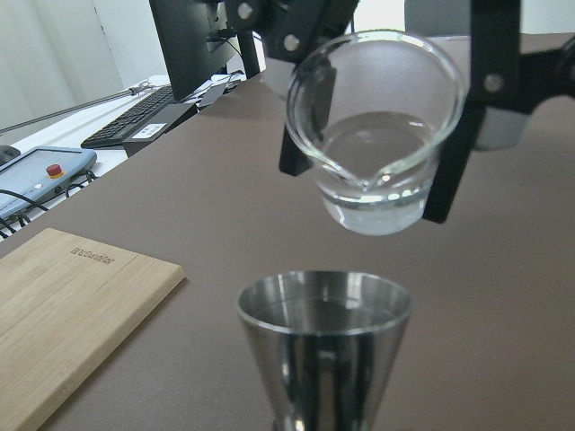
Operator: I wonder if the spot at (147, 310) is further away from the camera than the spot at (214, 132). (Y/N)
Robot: N
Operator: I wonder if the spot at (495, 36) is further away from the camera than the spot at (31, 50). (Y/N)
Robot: N
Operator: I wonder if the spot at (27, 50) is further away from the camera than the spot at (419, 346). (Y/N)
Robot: Y
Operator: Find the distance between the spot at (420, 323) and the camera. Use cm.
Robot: 36
